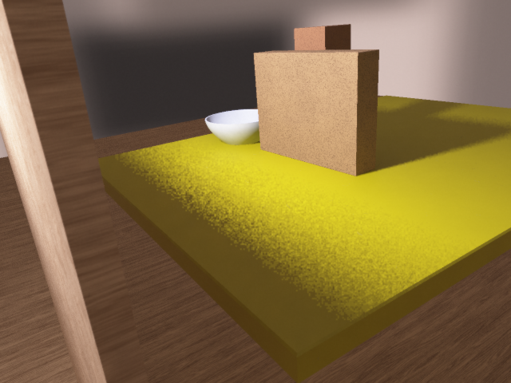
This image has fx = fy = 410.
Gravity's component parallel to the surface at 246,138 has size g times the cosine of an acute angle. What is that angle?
41°
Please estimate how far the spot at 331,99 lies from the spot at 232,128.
252 mm
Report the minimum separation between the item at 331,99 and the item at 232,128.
18 mm
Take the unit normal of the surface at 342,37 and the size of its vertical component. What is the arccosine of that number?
90°
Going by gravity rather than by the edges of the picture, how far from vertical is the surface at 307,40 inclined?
0°
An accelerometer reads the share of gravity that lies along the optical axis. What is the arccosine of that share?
68°
